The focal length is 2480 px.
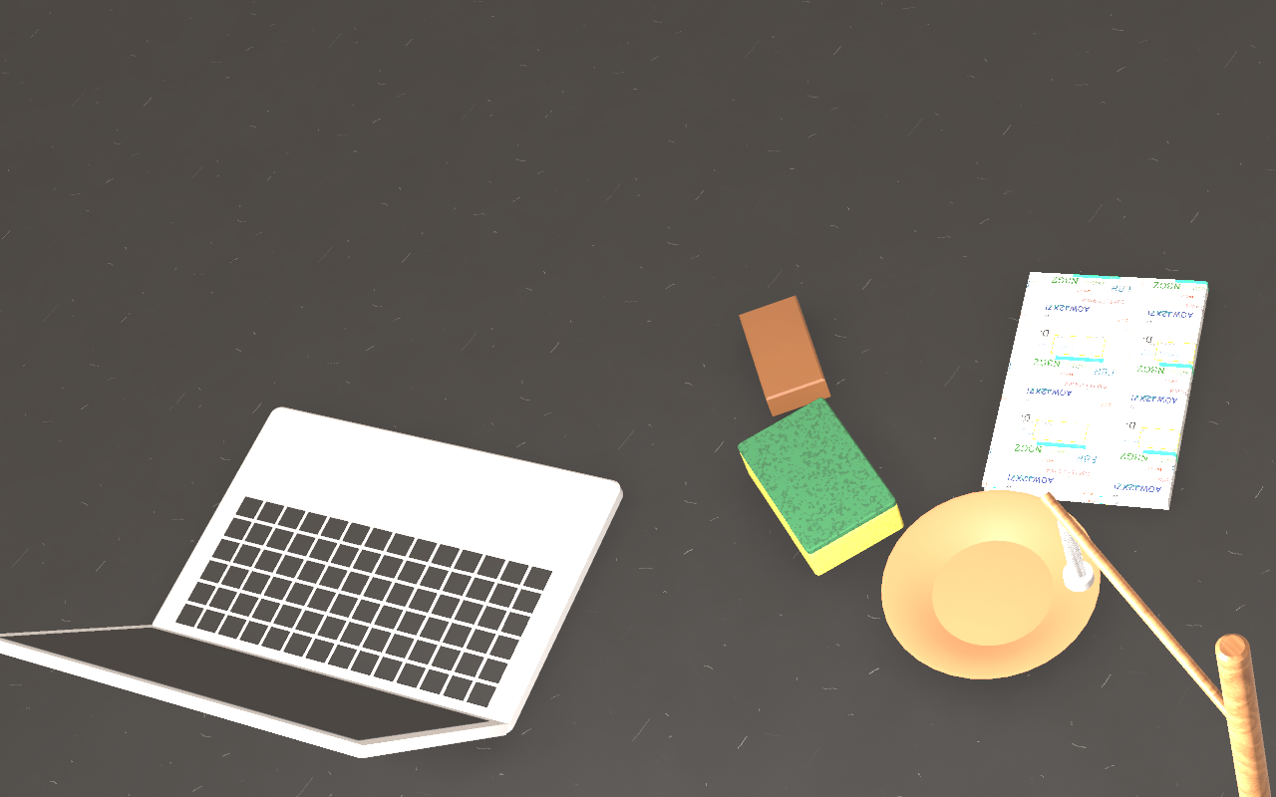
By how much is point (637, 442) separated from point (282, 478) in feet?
0.891

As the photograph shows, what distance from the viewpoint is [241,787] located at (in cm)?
171.6

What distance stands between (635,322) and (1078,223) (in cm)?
33.5

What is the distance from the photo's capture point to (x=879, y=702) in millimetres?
1621

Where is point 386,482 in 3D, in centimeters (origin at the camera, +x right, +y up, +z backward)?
(-18.5, -6.2, -182.2)

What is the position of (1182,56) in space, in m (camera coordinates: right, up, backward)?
(0.411, 0.258, -1.870)

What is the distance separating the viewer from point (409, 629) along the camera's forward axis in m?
1.739

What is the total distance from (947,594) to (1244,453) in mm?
220

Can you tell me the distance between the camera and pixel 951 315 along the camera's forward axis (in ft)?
5.864

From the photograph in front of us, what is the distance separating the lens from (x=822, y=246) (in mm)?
1856

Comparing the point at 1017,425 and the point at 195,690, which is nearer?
the point at 195,690

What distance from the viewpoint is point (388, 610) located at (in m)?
1.753

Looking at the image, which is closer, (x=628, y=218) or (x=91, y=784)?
(x=91, y=784)

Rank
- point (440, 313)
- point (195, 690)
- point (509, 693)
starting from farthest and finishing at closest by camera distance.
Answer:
point (440, 313) → point (509, 693) → point (195, 690)

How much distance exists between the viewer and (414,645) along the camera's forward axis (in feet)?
5.681

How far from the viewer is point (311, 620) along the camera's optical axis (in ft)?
5.795

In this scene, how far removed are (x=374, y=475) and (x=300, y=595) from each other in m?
0.108
